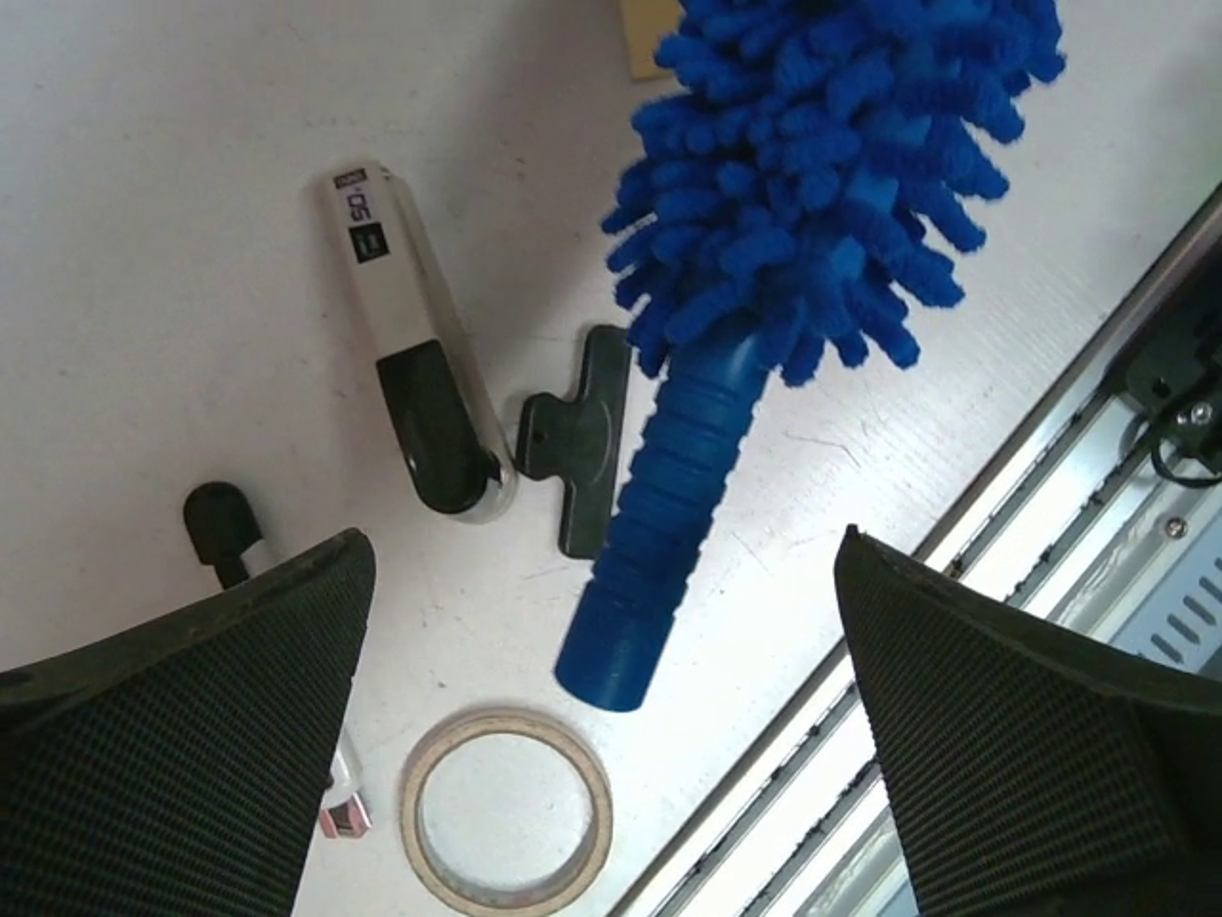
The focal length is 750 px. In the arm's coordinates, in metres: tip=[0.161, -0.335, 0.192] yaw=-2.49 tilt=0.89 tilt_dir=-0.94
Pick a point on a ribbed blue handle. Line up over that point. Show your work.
Ribbed blue handle: pixel (711, 390)
Where the gripper would land: (601, 540)
Error right in the image ≈ 0.023 m
Error up in the image ≈ 0.033 m
Image right, in the arm's axes = (cos(yaw), sin(yaw)) = (cos(-2.49), sin(-2.49)) = (-0.795, -0.606)
Image up, in the arm's axes = (-sin(yaw), cos(yaw)) = (0.606, -0.795)
Move = error right × image right + error up × image up = 0.023 × (-0.795, -0.606) + 0.033 × (0.606, -0.795) = (0.002, -0.040) m
Goal = tip + move = (0.161, -0.335) + (0.002, -0.040) = (0.163, -0.375) m
Distance to move = √(0.002² + (-0.040)²) = 0.040 m
Lined up before moving (within 0.02 m)? 0.040 ≥ 0.02, so no
